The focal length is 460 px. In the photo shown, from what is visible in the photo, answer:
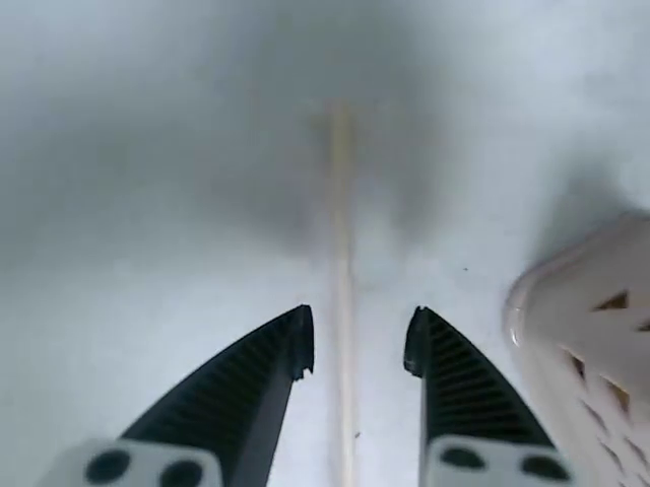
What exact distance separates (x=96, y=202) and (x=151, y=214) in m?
0.016

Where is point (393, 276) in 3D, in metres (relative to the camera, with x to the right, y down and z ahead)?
(0.019, 0.011, 0.153)

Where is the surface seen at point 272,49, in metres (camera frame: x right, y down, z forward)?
(-0.018, -0.058, 0.136)

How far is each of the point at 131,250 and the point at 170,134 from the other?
0.037 m

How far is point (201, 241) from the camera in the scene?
5.59 inches

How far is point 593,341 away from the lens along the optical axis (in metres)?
0.121

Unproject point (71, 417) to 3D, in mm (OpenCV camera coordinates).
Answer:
(-84, 55, 146)

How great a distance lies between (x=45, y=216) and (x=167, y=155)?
0.039 meters

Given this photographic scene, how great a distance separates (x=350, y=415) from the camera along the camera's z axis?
0.523 ft

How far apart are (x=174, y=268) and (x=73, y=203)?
34 millimetres

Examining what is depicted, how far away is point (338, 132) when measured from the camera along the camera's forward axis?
0.142 metres

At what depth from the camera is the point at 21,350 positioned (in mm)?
140

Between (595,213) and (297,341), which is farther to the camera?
(595,213)

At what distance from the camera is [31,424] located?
14.5 centimetres

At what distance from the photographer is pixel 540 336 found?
146mm

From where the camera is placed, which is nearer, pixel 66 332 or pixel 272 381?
pixel 272 381

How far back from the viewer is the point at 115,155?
0.441 feet

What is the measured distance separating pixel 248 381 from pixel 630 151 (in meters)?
0.147

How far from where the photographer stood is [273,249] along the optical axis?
0.478 ft

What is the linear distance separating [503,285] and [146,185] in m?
0.121
